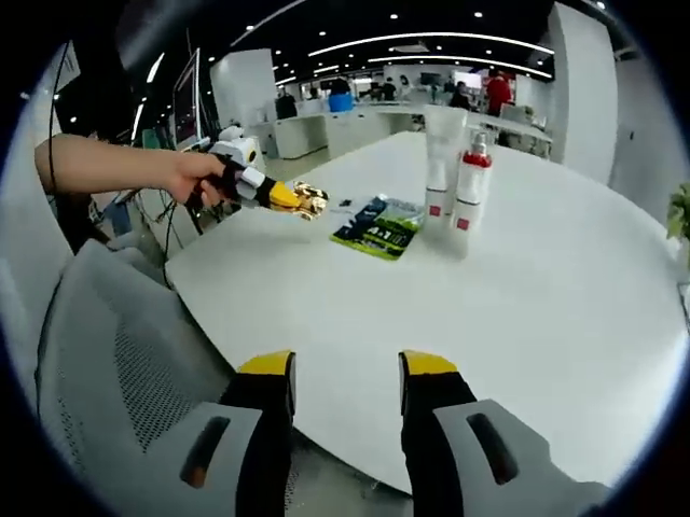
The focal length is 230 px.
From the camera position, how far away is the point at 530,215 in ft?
1.106

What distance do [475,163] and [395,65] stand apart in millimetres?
6002

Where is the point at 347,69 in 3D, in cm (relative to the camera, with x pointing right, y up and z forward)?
(2.3, 466.8, 437.5)

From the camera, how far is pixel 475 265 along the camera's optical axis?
0.866 ft

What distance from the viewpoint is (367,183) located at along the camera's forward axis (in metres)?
0.504

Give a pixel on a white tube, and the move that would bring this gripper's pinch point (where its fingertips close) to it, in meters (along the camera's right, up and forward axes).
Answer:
(440, 162), offset (0.107, 0.171, 0.126)

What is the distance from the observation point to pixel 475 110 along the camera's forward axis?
3.126 meters

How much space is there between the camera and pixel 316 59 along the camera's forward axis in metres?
4.177

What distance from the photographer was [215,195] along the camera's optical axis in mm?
302

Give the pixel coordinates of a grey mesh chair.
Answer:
(118,366)

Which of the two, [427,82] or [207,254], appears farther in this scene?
[427,82]

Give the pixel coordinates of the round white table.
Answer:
(539, 324)

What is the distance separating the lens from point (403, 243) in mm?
311

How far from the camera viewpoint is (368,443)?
0.132 metres

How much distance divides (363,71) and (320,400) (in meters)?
6.262

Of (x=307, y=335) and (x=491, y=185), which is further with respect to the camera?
(x=491, y=185)

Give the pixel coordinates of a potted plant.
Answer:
[679, 210]

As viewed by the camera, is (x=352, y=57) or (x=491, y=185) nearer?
(x=491, y=185)

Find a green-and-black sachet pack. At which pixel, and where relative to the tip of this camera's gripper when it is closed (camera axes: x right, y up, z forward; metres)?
(377,227), offset (0.036, 0.096, 0.219)

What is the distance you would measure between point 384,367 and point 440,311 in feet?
0.281

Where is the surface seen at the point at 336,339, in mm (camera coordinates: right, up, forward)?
(-10, -85, 214)

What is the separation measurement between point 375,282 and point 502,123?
9.218 feet

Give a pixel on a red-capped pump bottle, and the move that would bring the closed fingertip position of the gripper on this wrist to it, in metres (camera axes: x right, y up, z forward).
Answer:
(466,192), offset (0.125, 0.126, 0.101)
